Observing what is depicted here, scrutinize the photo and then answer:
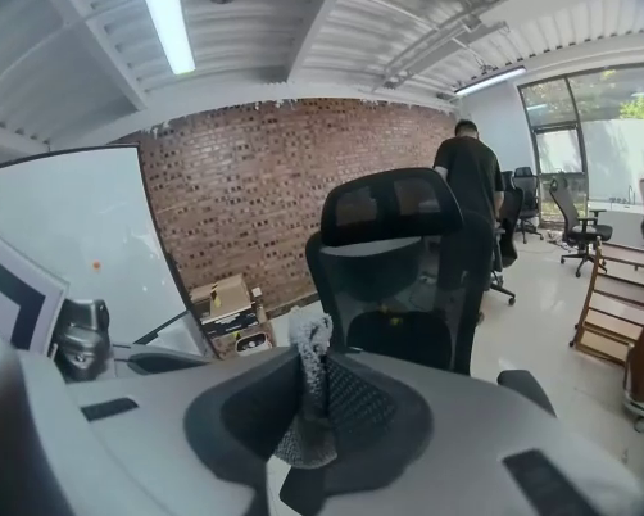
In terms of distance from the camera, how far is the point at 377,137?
210.9cm

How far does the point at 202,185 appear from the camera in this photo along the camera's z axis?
1.544 metres

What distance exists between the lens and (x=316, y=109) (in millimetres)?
1783

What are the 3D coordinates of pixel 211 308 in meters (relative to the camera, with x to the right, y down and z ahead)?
(-0.880, 0.410, 1.391)

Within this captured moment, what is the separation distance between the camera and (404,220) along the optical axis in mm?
399

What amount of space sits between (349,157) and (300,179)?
641 millimetres

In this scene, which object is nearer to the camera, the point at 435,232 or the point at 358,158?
the point at 435,232

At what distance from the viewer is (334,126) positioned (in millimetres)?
1892

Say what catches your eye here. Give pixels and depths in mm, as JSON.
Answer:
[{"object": "chair", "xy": [403, 266], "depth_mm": 448}]

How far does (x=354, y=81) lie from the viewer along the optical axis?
1.857 m

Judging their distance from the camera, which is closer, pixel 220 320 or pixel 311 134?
pixel 220 320

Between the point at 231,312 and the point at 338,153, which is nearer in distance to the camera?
the point at 231,312

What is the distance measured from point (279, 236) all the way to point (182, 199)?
0.994 metres

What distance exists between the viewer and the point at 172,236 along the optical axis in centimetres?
152.6

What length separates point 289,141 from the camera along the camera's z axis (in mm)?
1760

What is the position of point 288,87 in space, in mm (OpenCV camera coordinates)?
(-343, -1796, 1626)

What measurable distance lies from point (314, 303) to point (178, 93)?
263.0 cm

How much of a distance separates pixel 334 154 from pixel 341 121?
429 mm
